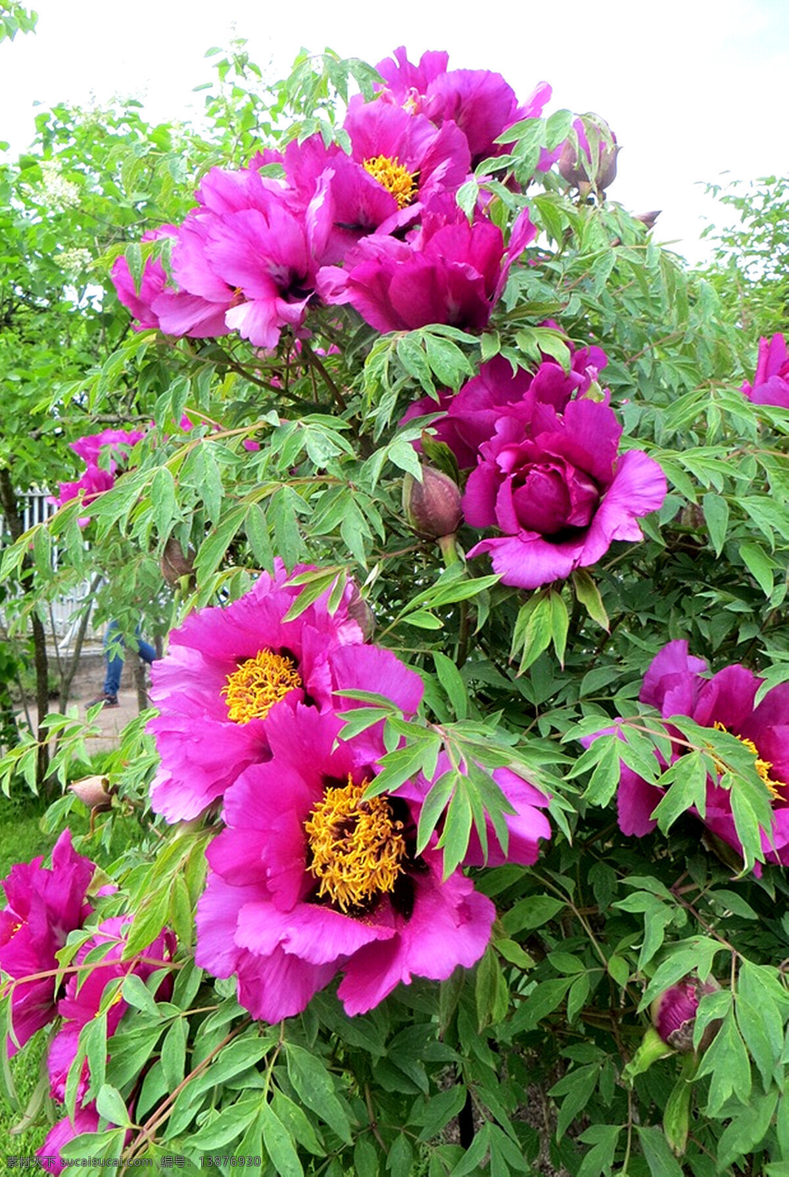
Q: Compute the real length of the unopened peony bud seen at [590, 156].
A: 2.3 inches
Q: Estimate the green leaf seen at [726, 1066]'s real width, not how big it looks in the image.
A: 1.2 inches
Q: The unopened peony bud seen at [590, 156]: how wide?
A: 1.6 inches
